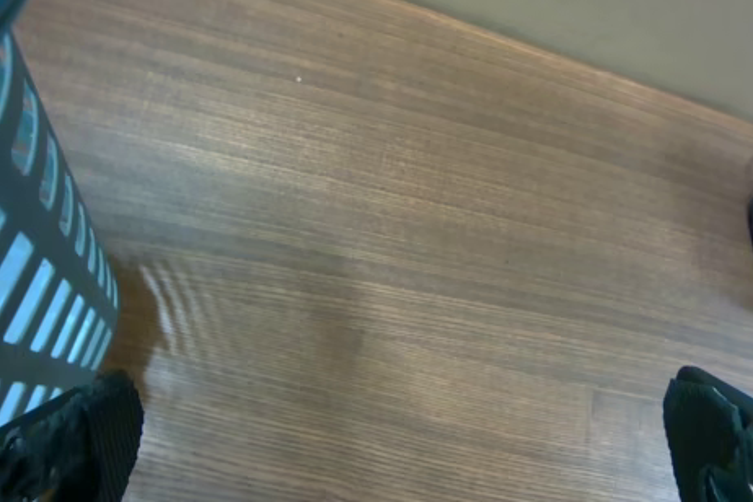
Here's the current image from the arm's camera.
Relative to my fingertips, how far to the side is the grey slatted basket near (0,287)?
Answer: left by 0.110 m
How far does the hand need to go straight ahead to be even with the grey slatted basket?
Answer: 0.048 m
